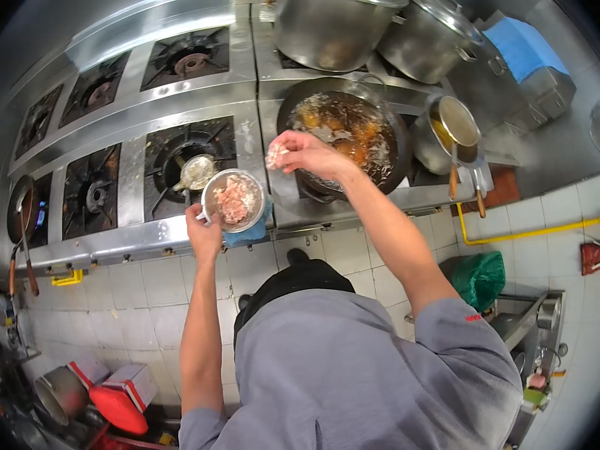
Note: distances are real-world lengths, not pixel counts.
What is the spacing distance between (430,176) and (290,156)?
0.60m

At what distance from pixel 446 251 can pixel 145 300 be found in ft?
7.15

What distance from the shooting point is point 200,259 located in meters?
0.43

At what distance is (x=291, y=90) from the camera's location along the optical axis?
56.5cm

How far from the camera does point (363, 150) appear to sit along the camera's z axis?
623mm

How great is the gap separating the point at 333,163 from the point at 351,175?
0.04 meters

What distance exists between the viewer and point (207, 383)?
0.30 meters

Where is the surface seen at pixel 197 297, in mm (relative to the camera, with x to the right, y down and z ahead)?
(-193, 136, 391)

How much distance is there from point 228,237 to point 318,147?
0.34 metres

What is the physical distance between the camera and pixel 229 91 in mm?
694

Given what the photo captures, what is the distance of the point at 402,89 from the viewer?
710mm

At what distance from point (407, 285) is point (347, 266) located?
112.1cm

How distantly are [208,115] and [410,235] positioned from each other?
66.3 cm

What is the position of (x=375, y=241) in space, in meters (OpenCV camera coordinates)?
(0.132, 0.028, 0.390)

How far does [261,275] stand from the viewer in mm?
1294

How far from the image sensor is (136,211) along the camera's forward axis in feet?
1.82

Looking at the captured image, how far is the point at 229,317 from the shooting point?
4.199ft

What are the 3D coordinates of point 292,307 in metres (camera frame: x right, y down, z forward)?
(-0.013, 0.147, 0.395)
